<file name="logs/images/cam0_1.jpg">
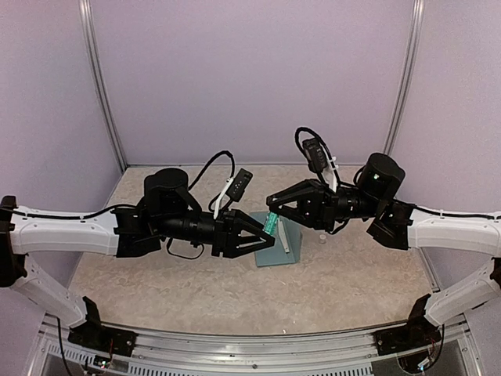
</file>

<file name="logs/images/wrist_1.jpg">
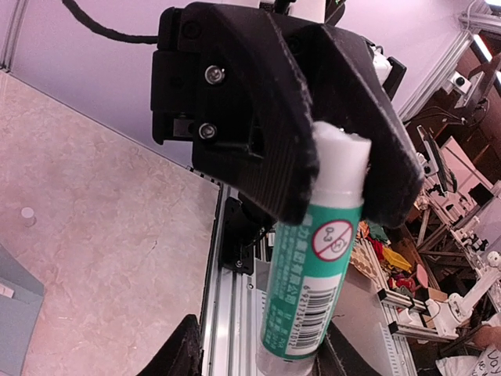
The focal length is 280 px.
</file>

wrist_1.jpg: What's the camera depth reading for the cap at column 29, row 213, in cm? 30
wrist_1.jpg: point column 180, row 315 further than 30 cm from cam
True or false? True
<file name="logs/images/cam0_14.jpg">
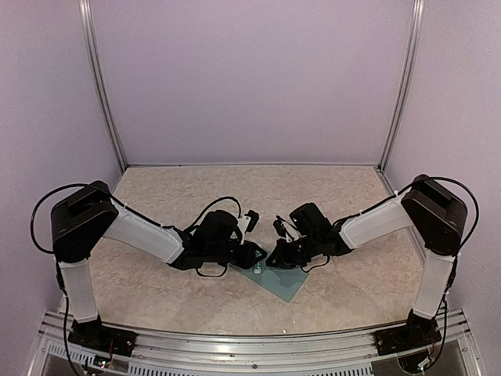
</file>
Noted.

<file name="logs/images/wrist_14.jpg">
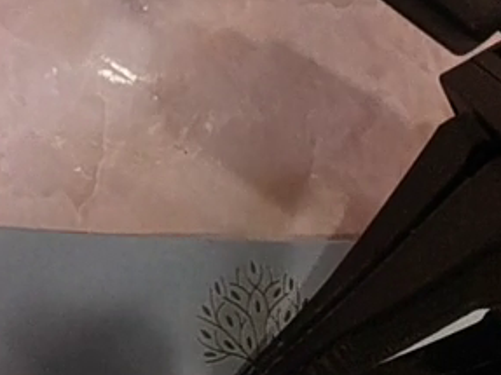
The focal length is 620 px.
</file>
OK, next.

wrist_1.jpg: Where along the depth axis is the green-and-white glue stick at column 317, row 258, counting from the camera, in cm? 5
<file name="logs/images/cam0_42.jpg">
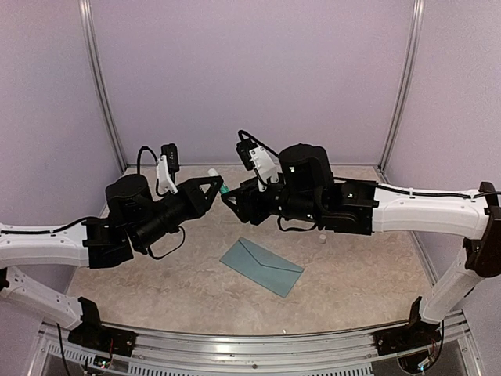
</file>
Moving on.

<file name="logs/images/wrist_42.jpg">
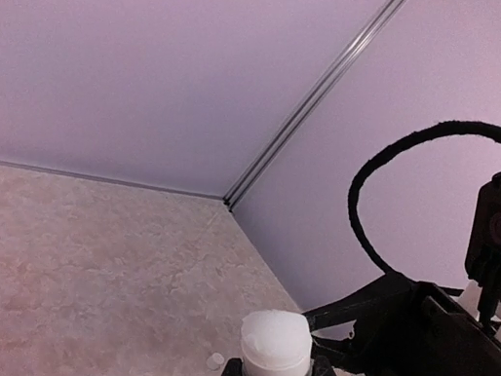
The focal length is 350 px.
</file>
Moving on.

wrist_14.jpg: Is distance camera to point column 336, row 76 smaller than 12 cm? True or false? False
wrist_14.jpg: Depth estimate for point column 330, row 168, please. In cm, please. 17
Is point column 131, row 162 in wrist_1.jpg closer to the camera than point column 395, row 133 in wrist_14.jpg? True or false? False
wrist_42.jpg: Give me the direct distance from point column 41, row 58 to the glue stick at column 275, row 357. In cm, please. 57
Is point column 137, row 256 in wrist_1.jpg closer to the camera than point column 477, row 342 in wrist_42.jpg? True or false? False
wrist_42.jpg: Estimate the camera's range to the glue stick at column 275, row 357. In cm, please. 7
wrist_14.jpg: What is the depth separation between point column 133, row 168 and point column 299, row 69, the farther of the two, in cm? 3
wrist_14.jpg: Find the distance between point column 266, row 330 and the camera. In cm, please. 15
